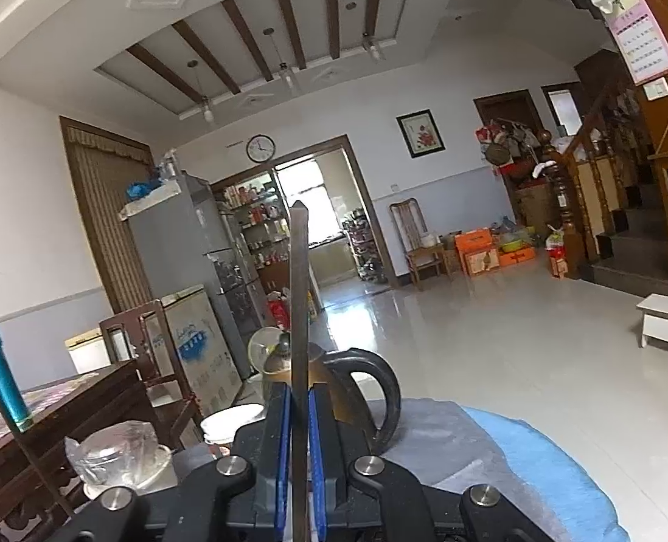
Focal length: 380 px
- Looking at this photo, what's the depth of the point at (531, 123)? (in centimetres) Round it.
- Roughly 427 centimetres.
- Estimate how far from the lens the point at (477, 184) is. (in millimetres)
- Roughly 4402 millimetres.
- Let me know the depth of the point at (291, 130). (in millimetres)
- Roughly 4464 millimetres.
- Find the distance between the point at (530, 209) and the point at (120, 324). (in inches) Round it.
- Roughly 171 inches.
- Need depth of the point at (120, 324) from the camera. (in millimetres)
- Roughly 1574 millimetres.
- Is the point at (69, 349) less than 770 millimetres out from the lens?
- No.
